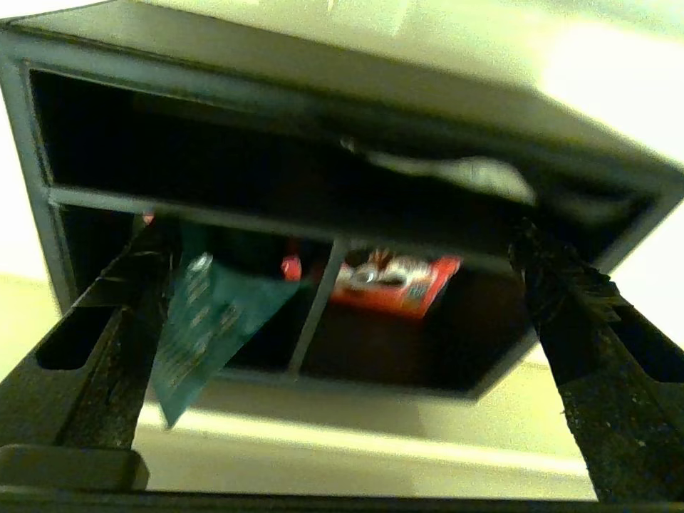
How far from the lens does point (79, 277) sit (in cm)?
14.5

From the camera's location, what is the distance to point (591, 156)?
12.1 cm

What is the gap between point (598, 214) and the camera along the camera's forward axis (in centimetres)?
14.1

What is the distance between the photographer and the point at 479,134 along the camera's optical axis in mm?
114

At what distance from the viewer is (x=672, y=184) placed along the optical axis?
0.13 metres

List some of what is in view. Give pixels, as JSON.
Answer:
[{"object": "box", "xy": [276, 179]}, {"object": "teal packet", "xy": [204, 320]}]

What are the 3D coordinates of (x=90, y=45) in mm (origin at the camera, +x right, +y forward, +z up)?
(-54, 94, 46)

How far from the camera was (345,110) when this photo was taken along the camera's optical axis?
0.344 ft

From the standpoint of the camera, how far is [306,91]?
0.10 metres

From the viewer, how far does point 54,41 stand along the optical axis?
0.303ft
